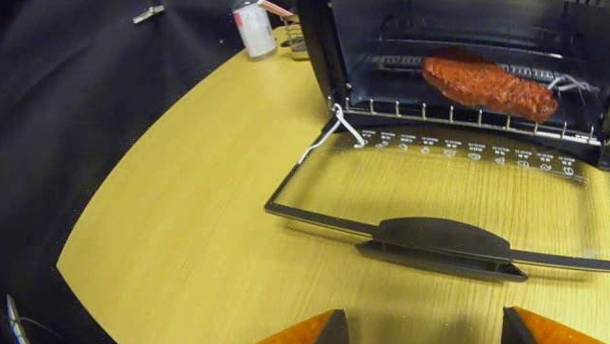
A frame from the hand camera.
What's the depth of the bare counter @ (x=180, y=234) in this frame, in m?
0.322 m
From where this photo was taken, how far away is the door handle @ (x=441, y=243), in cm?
17.7 cm
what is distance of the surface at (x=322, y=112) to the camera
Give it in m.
0.395 m
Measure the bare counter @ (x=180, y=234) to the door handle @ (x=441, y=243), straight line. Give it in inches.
10.6 in
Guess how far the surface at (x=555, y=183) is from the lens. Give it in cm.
19.9 cm
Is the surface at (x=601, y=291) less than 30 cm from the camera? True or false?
true
